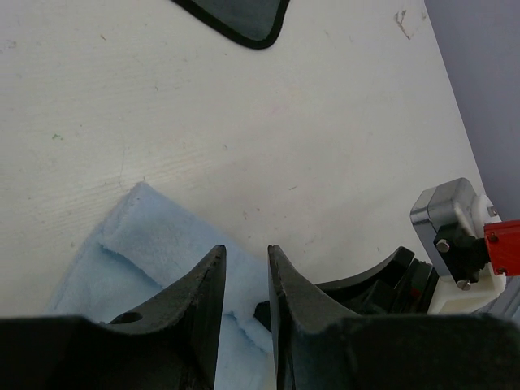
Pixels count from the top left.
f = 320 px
the blue towel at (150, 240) side-to-side offset from the jaws - Left: 7.3 centimeters
end effector advance needed to reach the blue towel - 4.7 centimeters
